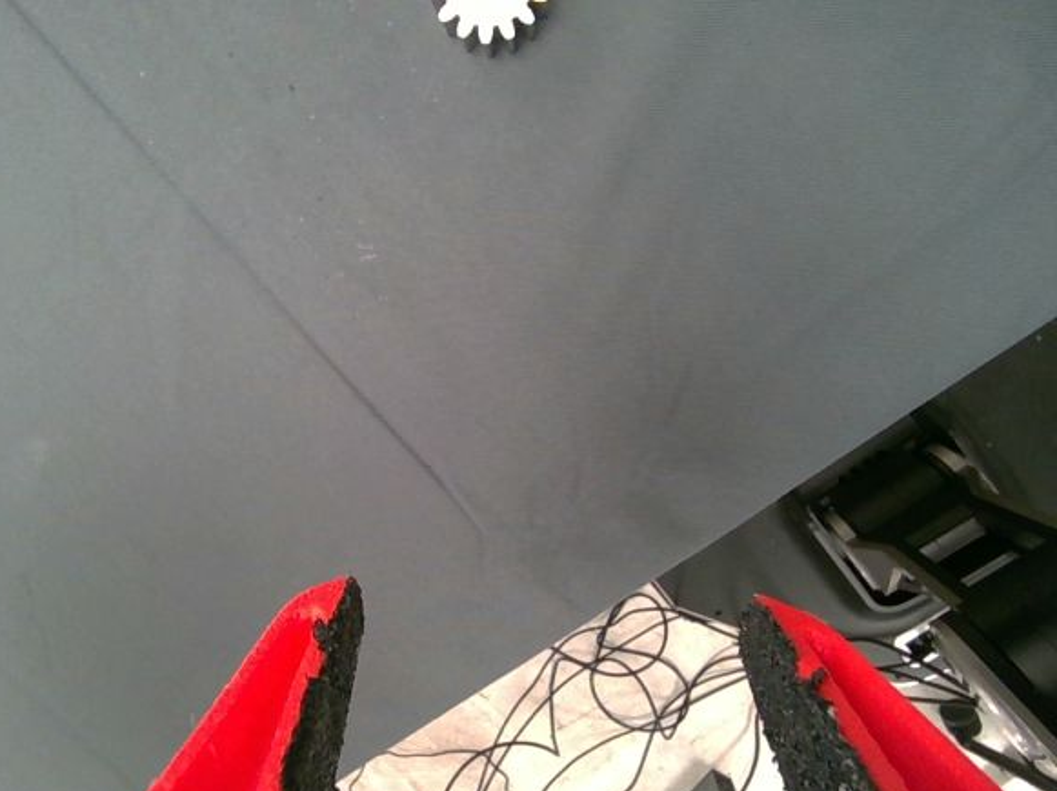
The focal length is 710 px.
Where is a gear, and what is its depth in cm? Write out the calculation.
Position in the image: (477, 31)
Endpoints: (444, 24), (533, 24)
Apparent size = 533 - 444 = 89 px
Actual size ≈ 3.3 cm
Distance = focal length · actual size / apparent size = 710 · 3.3 / 89 = 26.3 cm
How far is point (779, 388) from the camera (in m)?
0.293
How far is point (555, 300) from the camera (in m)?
0.289
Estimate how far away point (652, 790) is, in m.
1.424
